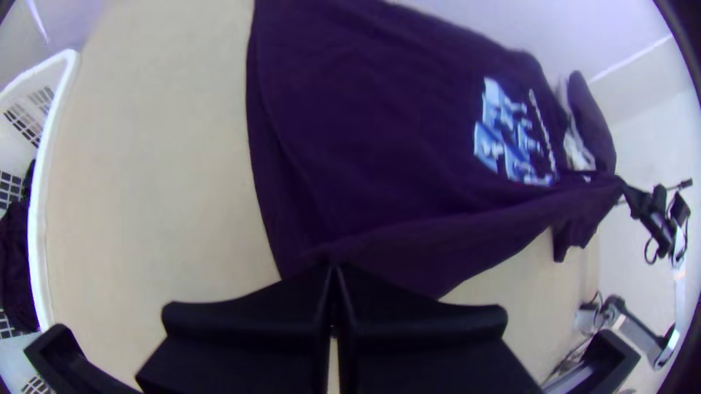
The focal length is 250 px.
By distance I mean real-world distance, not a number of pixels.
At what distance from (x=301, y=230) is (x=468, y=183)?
185 mm

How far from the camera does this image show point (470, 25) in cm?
37.8

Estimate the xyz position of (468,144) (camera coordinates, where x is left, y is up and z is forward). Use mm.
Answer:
(-168, 71, 276)

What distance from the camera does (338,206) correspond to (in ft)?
0.667

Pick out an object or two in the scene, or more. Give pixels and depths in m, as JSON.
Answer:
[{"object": "t-shirt", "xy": [394, 124], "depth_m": 0.246}]

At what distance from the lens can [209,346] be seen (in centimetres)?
4.1

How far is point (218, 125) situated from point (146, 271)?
13.8 cm

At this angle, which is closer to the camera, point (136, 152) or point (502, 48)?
point (136, 152)

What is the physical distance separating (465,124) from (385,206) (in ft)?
0.561

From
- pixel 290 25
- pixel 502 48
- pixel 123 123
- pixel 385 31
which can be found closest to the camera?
pixel 123 123

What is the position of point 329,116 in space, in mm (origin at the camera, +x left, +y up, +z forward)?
(3, 80, 228)

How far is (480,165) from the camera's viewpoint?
27.1 centimetres

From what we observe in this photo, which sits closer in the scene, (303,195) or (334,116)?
(303,195)

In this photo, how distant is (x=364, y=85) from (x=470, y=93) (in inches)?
6.88

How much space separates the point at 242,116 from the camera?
0.672ft

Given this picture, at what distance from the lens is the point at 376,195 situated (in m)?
0.219

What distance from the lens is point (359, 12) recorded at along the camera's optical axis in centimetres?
26.2

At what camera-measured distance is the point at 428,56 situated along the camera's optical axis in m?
0.285
